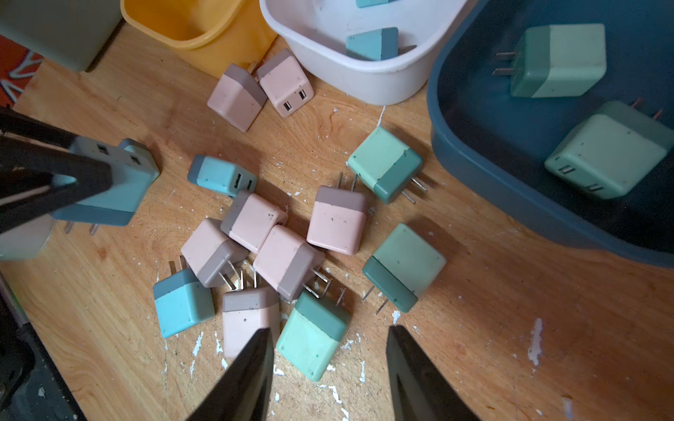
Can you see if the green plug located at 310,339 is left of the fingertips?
Yes.
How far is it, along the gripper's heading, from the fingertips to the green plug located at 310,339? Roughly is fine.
5 centimetres.
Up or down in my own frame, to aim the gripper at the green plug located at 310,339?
Down.
